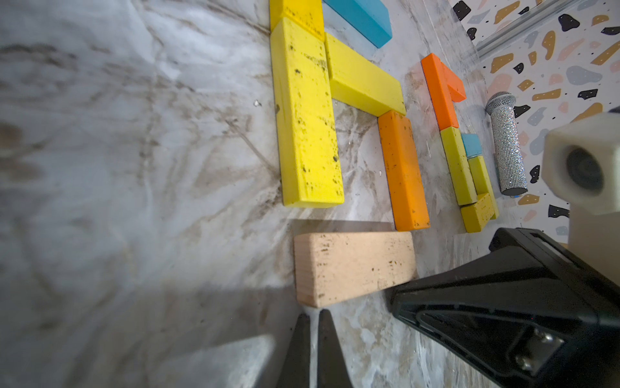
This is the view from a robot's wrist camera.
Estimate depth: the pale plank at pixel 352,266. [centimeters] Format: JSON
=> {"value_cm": 10.5}
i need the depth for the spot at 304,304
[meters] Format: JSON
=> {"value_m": 0.094}
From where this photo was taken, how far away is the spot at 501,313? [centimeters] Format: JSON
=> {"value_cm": 11.3}
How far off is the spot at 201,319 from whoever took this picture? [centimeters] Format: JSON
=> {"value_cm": 7.5}
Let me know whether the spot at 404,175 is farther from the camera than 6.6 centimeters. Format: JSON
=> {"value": true}
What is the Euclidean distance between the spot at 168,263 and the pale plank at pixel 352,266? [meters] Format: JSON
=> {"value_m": 0.076}
